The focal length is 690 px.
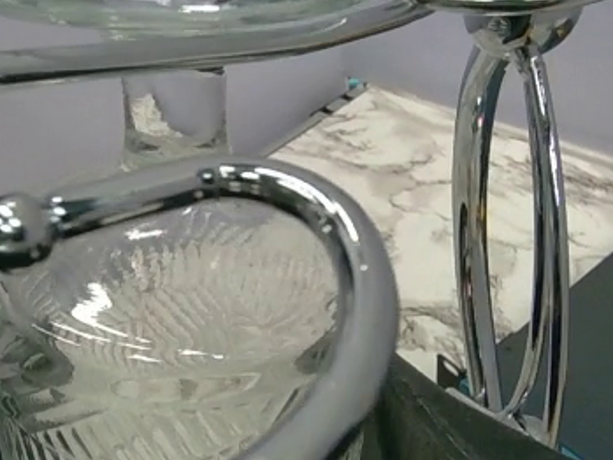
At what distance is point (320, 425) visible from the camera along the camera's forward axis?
0.095 meters

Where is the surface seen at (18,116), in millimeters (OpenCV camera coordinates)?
(-224, -88, 518)

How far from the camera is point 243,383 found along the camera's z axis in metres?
0.086

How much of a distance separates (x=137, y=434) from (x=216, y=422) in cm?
1.1

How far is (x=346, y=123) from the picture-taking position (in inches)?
26.64

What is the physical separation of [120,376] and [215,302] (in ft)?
0.050

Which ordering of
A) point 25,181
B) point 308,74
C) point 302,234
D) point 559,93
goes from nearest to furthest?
point 302,234 → point 25,181 → point 559,93 → point 308,74

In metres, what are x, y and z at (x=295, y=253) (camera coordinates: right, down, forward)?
(-0.002, 0.003, 0.097)

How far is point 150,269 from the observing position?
9.1 cm

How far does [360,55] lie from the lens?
742 mm

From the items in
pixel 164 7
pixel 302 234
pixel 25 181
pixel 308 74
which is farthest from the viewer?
pixel 308 74

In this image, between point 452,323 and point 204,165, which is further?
point 452,323

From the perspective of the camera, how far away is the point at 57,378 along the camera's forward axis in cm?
8.6

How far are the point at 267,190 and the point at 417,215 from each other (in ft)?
1.530

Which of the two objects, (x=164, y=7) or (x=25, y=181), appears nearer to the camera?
(x=164, y=7)

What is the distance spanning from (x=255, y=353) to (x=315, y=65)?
0.673 m

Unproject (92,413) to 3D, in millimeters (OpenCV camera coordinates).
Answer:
(-28, 24, 86)

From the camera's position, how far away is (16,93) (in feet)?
1.677

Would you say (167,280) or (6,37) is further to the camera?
(6,37)

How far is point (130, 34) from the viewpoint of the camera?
0.267ft

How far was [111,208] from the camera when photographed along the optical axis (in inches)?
3.72

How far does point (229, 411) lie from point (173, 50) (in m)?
0.046

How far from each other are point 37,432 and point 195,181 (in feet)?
0.138
